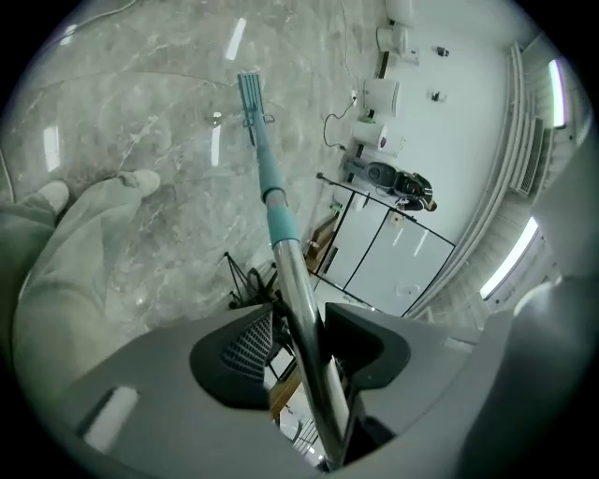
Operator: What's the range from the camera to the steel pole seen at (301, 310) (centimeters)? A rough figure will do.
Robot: 9 cm
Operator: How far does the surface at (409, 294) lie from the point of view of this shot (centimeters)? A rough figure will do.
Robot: 138 cm
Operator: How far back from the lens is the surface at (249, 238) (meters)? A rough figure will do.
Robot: 0.98 m
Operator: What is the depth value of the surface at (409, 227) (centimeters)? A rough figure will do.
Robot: 127 cm
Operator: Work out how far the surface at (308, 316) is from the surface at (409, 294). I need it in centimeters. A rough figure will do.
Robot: 196 cm
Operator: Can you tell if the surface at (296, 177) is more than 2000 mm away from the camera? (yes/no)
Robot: No
